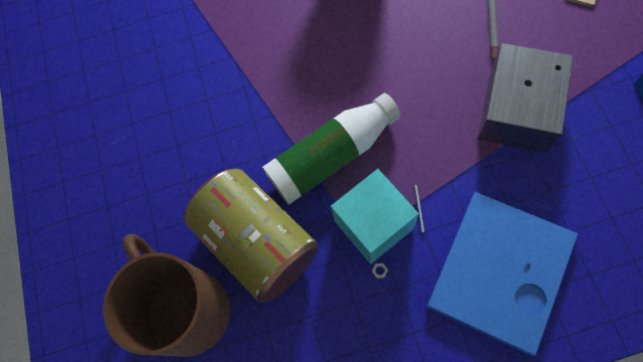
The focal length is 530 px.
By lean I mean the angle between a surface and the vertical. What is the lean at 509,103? 90 degrees.
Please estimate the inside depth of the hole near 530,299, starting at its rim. 5 mm.
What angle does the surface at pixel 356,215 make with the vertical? 90 degrees.
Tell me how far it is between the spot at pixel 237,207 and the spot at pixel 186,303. 120 mm.
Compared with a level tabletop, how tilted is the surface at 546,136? 89 degrees.
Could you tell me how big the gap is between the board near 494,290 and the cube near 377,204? 39 mm.
